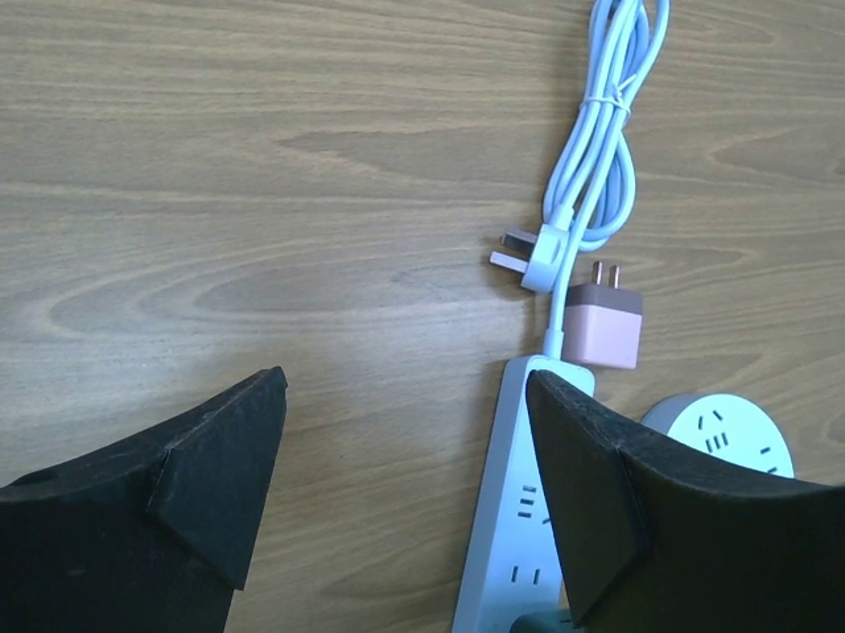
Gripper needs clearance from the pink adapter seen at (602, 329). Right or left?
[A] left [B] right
[A]
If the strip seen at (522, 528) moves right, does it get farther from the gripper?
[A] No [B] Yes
[B]
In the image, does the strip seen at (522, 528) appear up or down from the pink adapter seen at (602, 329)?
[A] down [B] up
[A]
